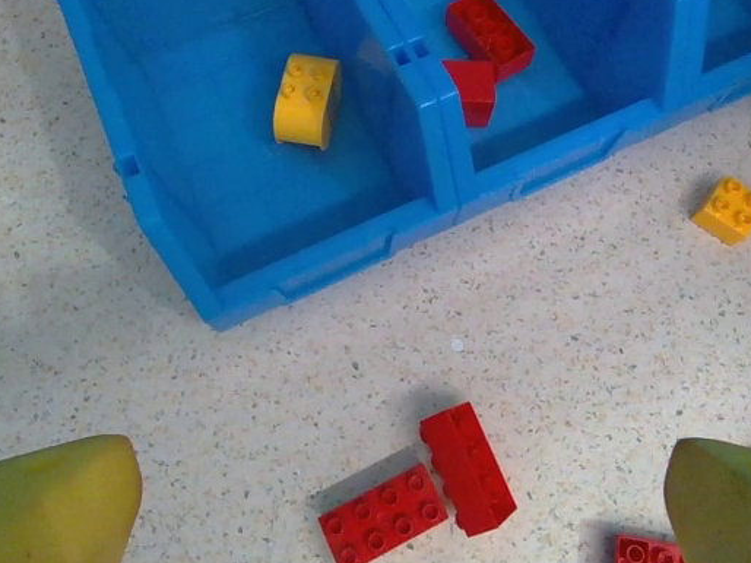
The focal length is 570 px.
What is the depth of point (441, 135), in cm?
29.1
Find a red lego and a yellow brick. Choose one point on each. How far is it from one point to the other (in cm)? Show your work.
Red lego: at (465, 458), depth ≈ 29.9 cm
Yellow brick: at (311, 81), depth ≈ 36.5 cm
Difference in the image plane ≈ 23.7 cm
Depth difference = 36.5 − 29.9 = 6.6 cm
Total distance = √(difference in the image plane² + depth difference²) = √(23.7² + 6.6²) = 24.6 cm
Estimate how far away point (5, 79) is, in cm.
41.1
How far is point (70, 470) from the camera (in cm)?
7.7
